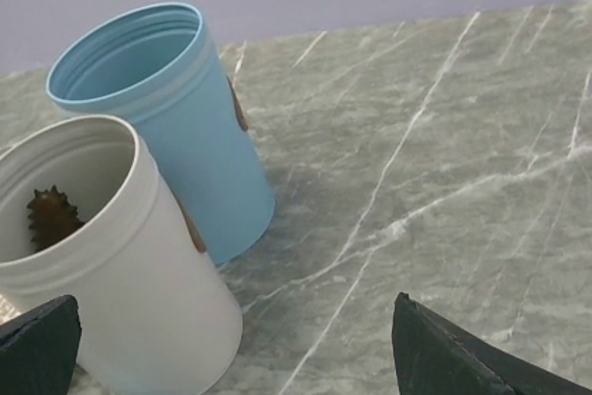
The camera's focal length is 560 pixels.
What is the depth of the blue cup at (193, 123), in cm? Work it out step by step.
Actual span ≈ 17.7 cm
Opposite edges: (97, 27), (274, 203)
Span in pixels = √((274 − 97)² + (203 − 27)²) = 250 px
Distance from the camera = focal length × actual span / span in pixels = 560 × 17.7 / 250 = 39.6 cm
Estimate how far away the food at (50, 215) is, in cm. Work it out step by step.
Actual span ≈ 2.6 cm
Opposite edges: (30, 224), (71, 206)
Span in pixels = √((71 − 30)² + (224 − 206)²) = 45 px
Distance from the camera = focal length × actual span / span in pixels = 560 × 2.6 / 45 = 32.4 cm
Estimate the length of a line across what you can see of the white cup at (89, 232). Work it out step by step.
Actual span ≈ 18.2 cm
Opposite edges: (4, 156), (231, 360)
Span in pixels = √((231 − 4)² + (360 − 156)²) = 305 px
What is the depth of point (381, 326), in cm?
34.1
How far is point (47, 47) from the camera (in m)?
0.725
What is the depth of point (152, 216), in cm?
27.4
